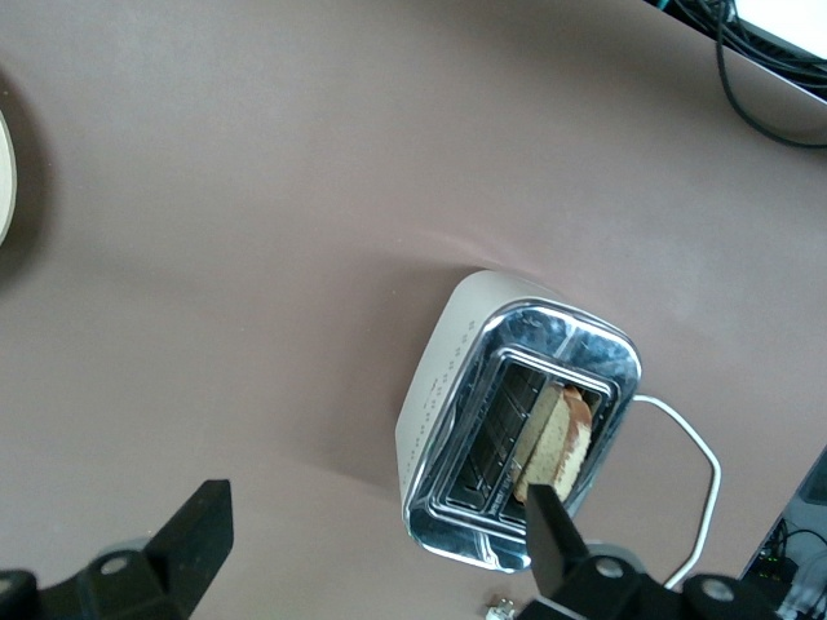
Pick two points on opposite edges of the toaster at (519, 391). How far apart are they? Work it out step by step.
True size ≈ 24.4 cm
Opposite edges: (445, 556), (561, 302)
Size in the image = √((561 − 445)² + (556 − 302)²) = 279 px
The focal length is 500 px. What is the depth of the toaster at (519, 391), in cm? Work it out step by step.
Depth = focal length × true size / size in the image = 500 × 24.4 / 279 = 43.7 cm
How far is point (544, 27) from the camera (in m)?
0.520
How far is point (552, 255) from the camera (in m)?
0.575
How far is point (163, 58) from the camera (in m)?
0.494
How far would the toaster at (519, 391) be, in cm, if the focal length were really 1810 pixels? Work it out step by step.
Depth = focal length × true size / size in the image = 1810 × 24.4 / 279 = 158.3 cm
